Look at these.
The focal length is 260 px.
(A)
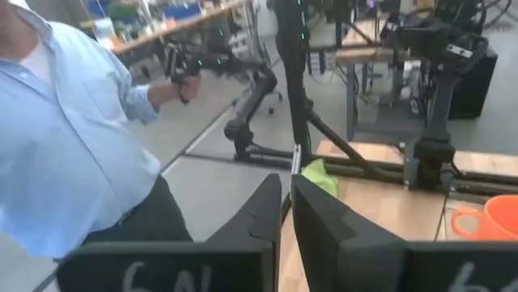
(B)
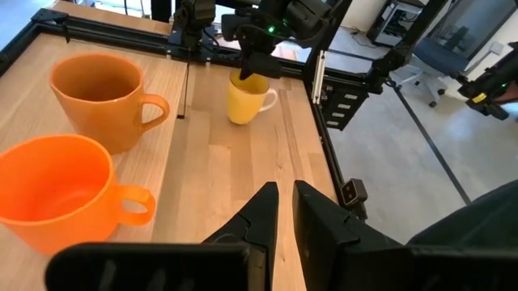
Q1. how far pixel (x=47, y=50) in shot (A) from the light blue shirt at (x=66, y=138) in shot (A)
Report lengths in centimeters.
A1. 19.1 centimeters.

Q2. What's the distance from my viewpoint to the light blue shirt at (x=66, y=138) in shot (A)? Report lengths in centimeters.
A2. 58.7 centimeters.

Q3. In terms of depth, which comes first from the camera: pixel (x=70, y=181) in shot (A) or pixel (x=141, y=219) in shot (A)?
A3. Pixel (x=70, y=181) in shot (A).

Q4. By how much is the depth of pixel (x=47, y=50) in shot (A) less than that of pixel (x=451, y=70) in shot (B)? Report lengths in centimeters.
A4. 209.0 centimeters.

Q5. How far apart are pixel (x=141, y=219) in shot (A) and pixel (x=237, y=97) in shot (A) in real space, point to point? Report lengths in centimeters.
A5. 308.9 centimeters.

